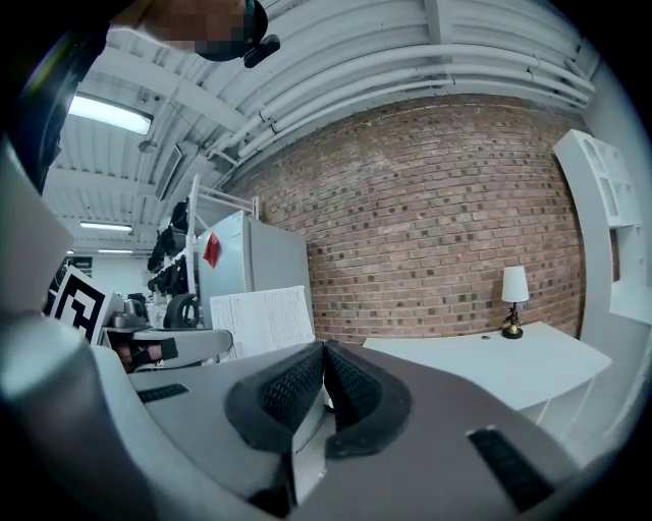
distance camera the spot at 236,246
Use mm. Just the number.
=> 633
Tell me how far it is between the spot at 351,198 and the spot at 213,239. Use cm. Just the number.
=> 92.4
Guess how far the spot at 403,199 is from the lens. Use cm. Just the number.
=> 90.2
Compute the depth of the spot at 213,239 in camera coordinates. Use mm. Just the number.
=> 709
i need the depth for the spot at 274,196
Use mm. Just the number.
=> 1386
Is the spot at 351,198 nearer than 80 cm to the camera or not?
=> Nope
